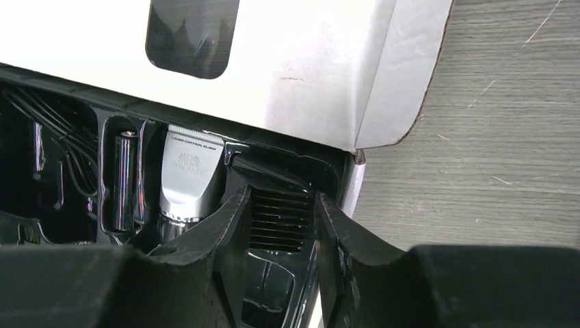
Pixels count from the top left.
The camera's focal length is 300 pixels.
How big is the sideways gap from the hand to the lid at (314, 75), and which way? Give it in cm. It comes to 1.4 centimetres right.
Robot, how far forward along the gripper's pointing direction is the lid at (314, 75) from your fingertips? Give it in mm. 40 millimetres or so.
